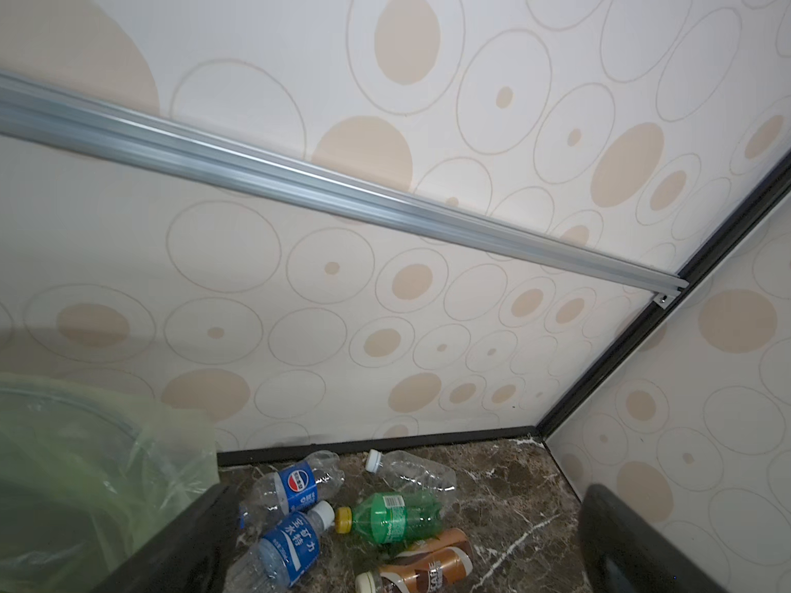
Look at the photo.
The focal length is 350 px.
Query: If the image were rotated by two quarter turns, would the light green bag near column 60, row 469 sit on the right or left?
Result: right
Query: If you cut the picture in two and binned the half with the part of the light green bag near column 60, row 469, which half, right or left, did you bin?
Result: left
